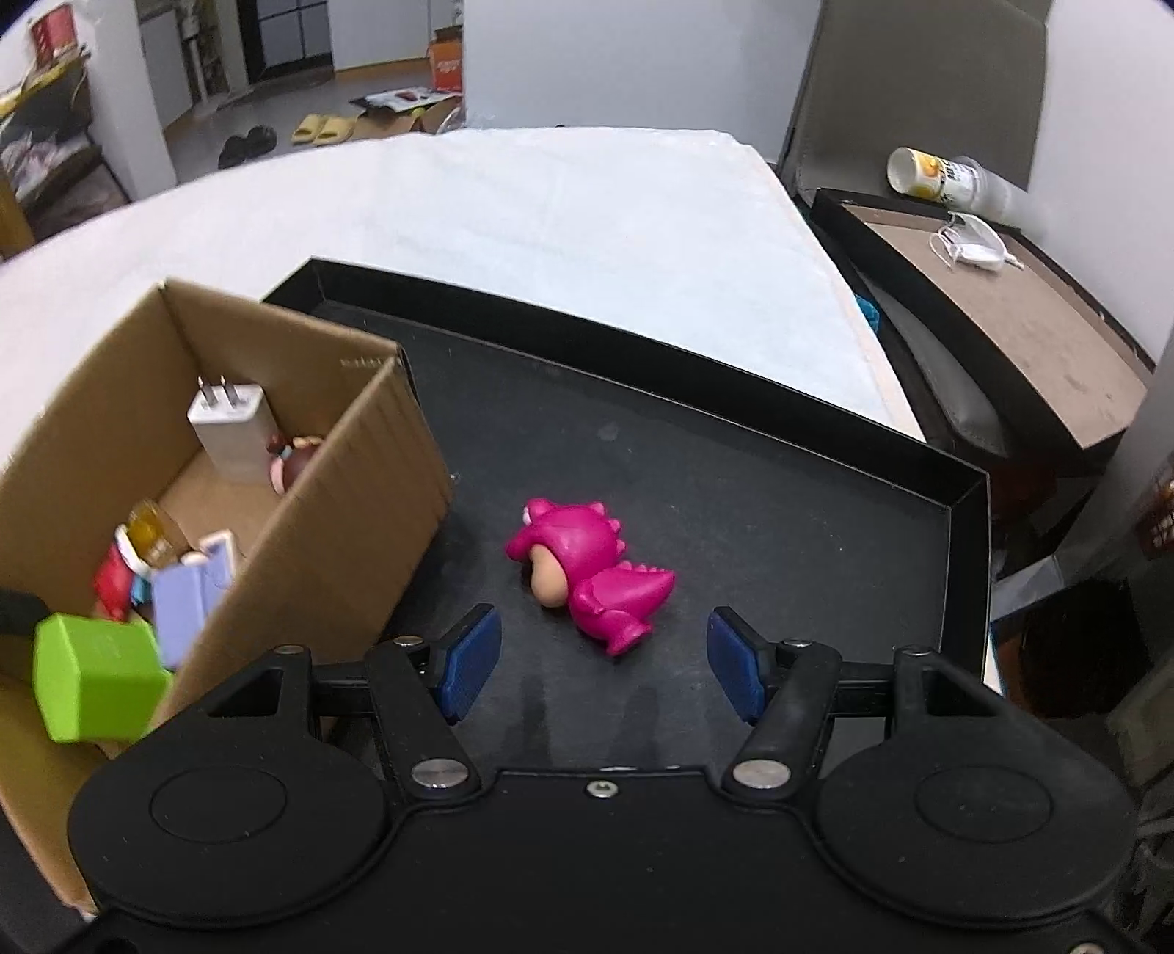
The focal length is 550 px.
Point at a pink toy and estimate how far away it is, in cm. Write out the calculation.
Pixel: (572, 544)
Endpoints: (525, 508), (650, 630)
Size in the image = sqrt((650 - 525)**2 + (630 - 508)**2) = 175 px
Real size ~ 6.7 cm
Distance from the camera = focal length * real size / size in the image = 550 * 6.7 / 175 = 21.1 cm
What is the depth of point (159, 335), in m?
0.19
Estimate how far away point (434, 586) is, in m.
0.22
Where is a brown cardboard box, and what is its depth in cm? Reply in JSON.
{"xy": [332, 551], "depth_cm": 14.7}
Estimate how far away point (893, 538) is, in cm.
24.8
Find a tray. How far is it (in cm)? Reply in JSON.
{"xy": [784, 508], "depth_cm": 25.4}
